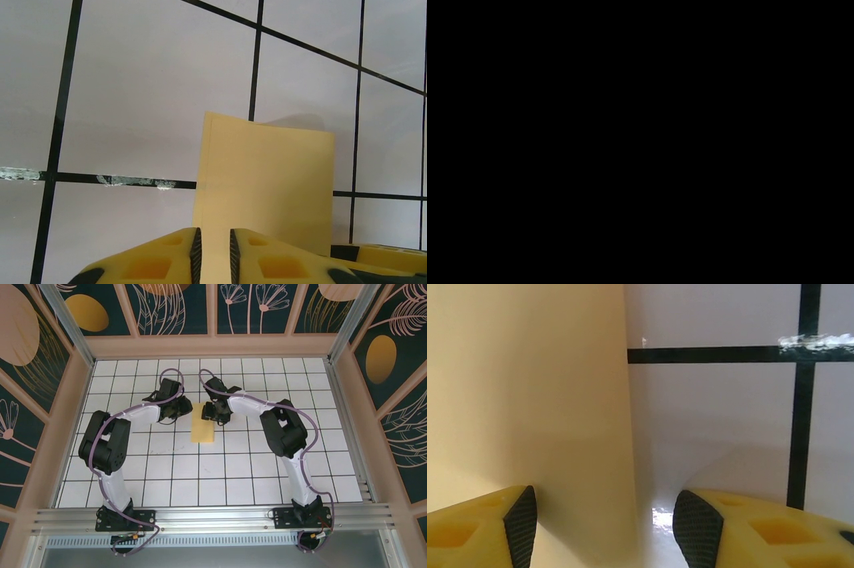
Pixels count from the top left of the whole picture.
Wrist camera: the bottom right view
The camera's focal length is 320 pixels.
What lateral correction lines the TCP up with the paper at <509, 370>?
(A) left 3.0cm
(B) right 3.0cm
A
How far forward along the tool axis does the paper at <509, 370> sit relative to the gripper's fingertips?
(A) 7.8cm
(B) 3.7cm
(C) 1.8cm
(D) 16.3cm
C
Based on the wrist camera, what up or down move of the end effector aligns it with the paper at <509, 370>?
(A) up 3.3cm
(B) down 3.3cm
A
